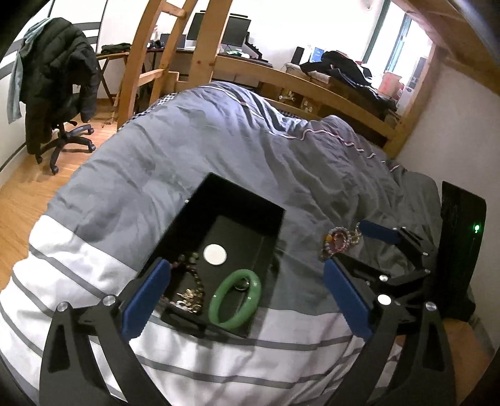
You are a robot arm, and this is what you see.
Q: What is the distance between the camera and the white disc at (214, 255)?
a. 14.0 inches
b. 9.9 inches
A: b. 9.9 inches
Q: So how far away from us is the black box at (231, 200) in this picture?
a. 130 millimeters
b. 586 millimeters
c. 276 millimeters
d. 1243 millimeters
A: c. 276 millimeters
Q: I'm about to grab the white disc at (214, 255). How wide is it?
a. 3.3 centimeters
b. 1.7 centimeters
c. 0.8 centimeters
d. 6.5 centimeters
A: a. 3.3 centimeters
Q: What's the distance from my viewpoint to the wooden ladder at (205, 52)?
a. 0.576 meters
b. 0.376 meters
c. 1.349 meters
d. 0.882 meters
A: a. 0.576 meters
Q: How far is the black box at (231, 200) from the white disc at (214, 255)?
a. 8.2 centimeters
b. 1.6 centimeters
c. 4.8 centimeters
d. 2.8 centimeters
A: a. 8.2 centimeters
